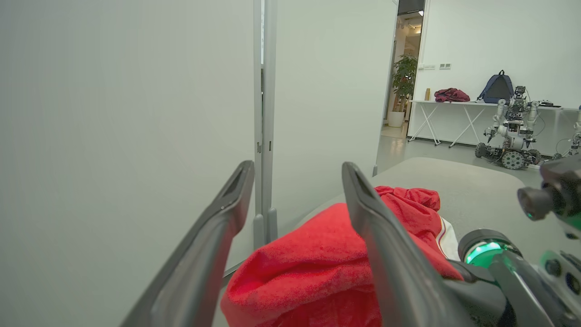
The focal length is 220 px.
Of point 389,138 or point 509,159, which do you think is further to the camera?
point 389,138

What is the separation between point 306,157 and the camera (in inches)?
37.17

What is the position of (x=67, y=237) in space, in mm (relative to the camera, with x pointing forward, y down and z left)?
(418, 164, 448)

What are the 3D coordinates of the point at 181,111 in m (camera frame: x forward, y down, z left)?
(0.541, -0.110, 0.268)

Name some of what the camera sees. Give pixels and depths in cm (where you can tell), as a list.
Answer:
- red garment (308, 258)
- table (454, 106): 359.0 cm

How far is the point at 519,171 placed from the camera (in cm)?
263.6

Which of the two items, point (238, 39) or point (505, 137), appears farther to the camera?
point (505, 137)

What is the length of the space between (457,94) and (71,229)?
4418mm

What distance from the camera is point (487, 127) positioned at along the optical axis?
330.6 cm

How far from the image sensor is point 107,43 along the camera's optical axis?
0.409 m

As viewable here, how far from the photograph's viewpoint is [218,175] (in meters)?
0.652

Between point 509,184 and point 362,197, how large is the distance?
3.712 feet

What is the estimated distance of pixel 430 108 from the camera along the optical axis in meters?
3.879

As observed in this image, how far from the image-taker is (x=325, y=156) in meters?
1.053

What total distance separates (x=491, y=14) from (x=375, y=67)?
11.343 ft

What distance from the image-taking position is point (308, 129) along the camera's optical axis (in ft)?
3.020

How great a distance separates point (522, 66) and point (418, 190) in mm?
3989

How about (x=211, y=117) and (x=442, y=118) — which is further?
(x=442, y=118)
